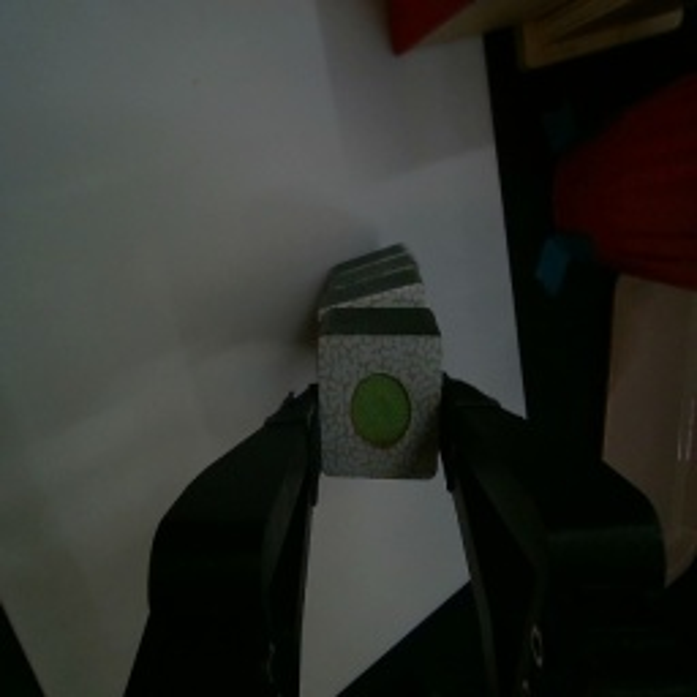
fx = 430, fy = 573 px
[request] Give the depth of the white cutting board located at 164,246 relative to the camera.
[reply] Approx. 18.2 centimetres.
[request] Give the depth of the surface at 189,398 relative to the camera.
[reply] Approx. 19.4 centimetres.
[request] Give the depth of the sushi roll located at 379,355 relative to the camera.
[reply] Approx. 12.2 centimetres.
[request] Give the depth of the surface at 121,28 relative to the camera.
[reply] Approx. 16.5 centimetres.
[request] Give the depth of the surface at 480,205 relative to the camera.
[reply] Approx. 25.3 centimetres.
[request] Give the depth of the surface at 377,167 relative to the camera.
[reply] Approx. 22.1 centimetres.
